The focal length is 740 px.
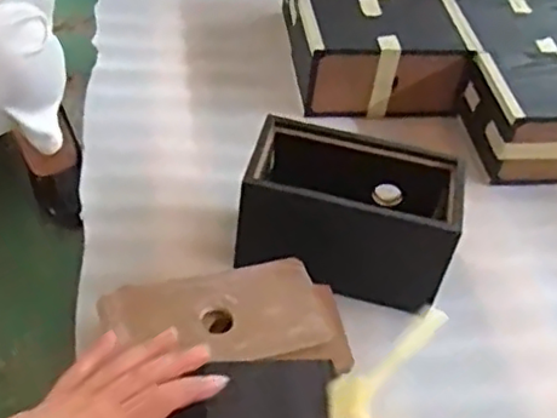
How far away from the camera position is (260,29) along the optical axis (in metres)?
1.191

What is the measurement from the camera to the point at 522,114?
893 mm

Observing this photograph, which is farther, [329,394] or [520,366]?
[520,366]

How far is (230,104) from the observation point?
1028mm

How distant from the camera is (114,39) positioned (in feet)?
3.521

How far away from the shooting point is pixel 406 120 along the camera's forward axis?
104.2 centimetres

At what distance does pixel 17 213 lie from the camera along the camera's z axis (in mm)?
998

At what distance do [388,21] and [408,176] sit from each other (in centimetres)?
29.8

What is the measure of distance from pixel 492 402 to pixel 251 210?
0.294 metres

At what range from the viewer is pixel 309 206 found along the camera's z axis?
2.323ft

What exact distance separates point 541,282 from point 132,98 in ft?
1.839

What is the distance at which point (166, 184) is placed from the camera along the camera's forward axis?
2.933ft

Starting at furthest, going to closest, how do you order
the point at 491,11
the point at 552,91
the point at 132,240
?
the point at 491,11
the point at 552,91
the point at 132,240

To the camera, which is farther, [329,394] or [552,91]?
[552,91]

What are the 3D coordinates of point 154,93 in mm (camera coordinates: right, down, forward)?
(-170, -158, 1002)

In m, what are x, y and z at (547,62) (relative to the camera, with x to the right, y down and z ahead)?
(0.350, -0.191, 0.969)

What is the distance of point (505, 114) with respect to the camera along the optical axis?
89.8cm

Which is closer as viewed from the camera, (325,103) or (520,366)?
(520,366)

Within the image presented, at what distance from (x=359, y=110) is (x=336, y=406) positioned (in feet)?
2.226

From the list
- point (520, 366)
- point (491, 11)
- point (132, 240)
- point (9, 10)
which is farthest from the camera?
point (491, 11)

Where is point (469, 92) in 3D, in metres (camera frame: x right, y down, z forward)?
(0.260, -0.159, 1.016)

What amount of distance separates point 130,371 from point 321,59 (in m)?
0.599

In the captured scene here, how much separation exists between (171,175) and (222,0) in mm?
421
